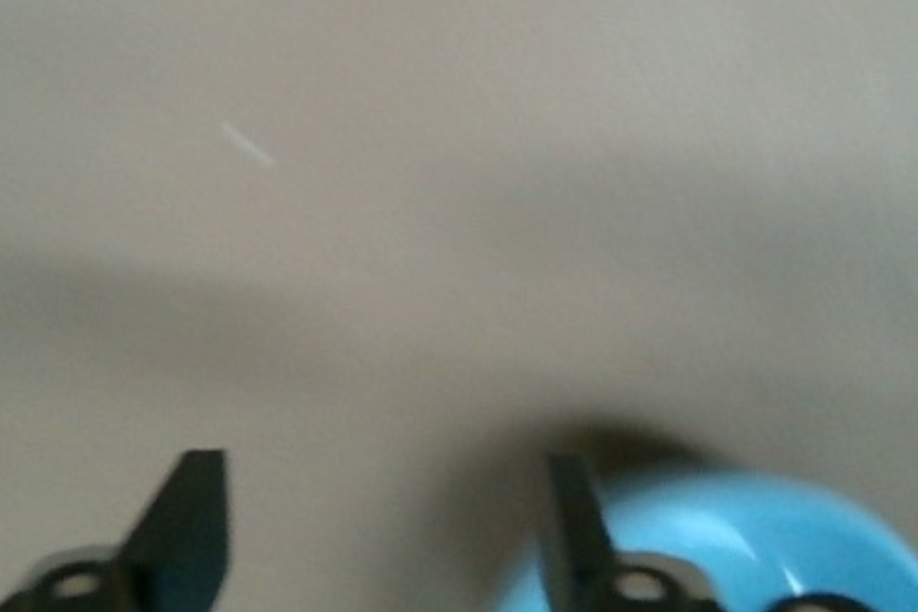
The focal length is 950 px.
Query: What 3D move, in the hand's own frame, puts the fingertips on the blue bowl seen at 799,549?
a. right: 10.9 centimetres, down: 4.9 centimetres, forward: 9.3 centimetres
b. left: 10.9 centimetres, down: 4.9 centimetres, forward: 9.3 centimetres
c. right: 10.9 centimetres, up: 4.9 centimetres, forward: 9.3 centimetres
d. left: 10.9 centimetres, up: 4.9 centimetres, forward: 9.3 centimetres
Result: a.
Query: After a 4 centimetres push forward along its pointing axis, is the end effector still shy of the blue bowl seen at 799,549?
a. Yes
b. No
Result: a.
